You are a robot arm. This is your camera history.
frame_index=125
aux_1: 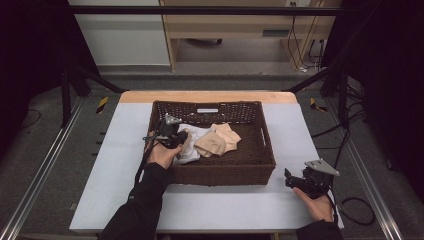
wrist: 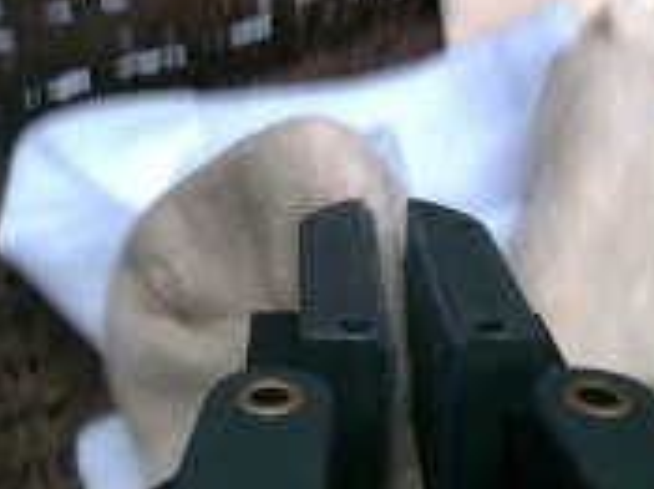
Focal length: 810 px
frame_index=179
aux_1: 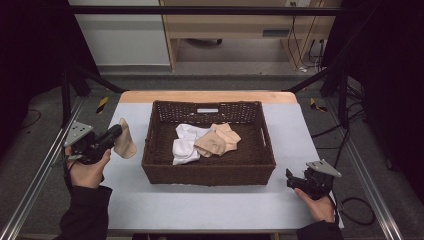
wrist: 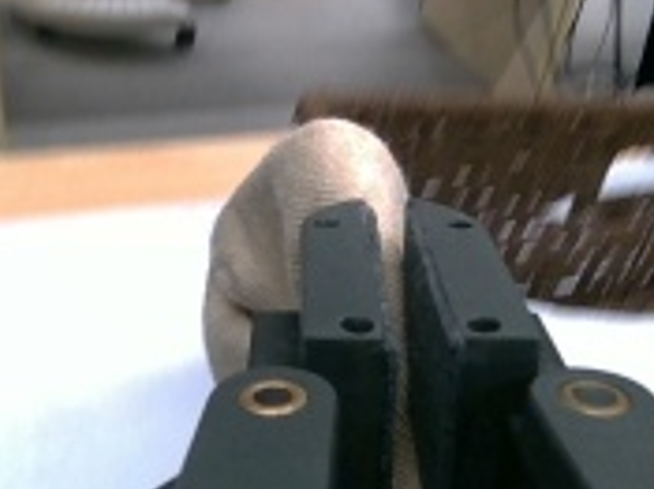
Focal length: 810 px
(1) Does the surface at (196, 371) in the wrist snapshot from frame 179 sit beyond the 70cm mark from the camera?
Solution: no
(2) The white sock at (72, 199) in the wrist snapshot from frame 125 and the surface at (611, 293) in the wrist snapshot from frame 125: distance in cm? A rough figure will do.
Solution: 11
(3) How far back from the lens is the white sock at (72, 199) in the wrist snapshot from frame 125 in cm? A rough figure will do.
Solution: 17
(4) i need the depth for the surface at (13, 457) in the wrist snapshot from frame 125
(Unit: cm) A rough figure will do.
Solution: 16
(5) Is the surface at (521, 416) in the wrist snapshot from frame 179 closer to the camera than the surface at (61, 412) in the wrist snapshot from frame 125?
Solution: yes
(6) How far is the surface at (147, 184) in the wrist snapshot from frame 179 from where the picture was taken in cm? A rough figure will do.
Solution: 48
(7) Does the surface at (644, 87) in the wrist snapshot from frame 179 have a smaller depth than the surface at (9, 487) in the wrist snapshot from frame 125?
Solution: no
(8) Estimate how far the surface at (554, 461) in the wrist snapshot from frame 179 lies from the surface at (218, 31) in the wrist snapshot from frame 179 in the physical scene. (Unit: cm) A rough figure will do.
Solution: 213
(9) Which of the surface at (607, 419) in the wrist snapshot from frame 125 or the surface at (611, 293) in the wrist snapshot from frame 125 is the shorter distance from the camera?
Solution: surface at (607, 419) in the wrist snapshot from frame 125
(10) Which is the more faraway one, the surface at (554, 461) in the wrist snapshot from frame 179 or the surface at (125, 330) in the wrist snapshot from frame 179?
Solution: surface at (125, 330) in the wrist snapshot from frame 179
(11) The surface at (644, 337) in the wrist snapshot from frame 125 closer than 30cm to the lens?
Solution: yes
